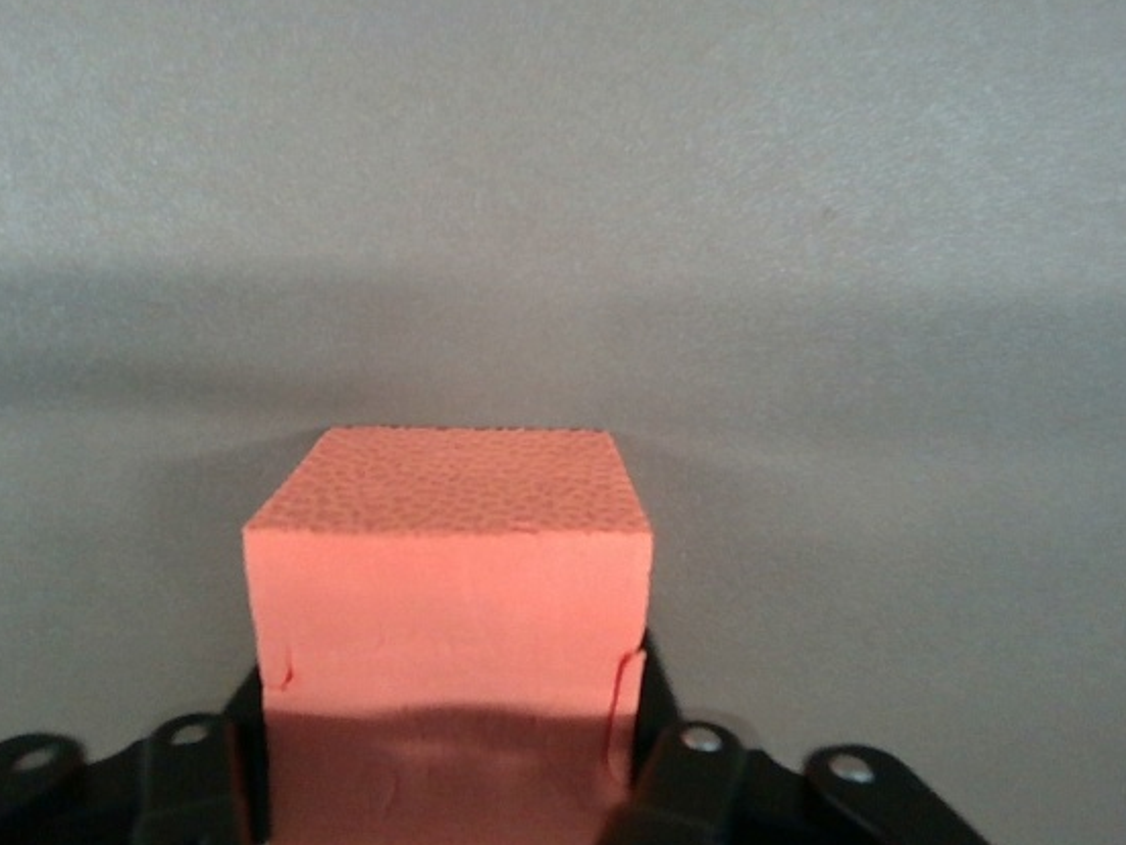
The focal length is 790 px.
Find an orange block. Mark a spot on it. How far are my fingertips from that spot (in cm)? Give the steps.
Where the fingertips would meet: at (466, 691), depth ~ 16.4 cm
Orange block: at (449, 578), depth ~ 11.5 cm
Forward = object depth - fingertip depth = 11.5 - 16.4 = -4.9 cm
Right of the fingertips ~ 0.1 cm
Down from the fingertips ~ -3.5 cm
Distance = sqrt(forward**2 + right**2 + down**2) = sqrt((-4.9)**2 + 0.1**2 + (-3.5)**2) = 6.0 cm
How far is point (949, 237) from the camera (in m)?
0.157
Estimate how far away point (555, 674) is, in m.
0.120
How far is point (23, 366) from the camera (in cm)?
16.3
